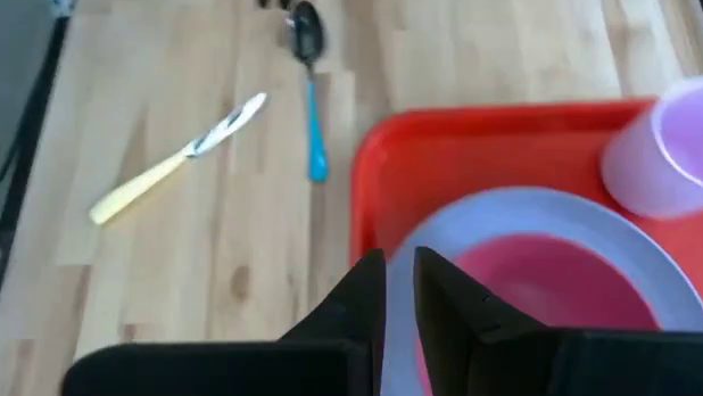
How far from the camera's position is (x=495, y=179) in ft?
1.121

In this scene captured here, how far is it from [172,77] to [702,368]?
1.596 feet

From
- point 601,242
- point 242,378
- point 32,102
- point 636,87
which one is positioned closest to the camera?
point 242,378

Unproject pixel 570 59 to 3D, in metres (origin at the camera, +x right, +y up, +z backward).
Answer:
(0.226, 0.142, -0.371)

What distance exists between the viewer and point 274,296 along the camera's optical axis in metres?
0.339

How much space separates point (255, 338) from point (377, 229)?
0.482 feet

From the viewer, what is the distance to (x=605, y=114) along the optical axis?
0.331 metres

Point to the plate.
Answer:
(503, 209)

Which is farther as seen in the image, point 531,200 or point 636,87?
point 636,87

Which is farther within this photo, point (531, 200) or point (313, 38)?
point (313, 38)

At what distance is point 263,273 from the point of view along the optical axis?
0.347 metres

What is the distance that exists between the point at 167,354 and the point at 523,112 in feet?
1.197

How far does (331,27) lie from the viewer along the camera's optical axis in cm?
42.1

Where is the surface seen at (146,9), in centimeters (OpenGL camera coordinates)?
(-25.7, 23.6, -46.6)

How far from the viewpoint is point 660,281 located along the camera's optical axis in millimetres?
275

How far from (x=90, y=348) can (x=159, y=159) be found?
0.631 ft

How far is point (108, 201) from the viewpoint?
37.4 cm

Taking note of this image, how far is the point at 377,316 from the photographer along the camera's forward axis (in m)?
0.067
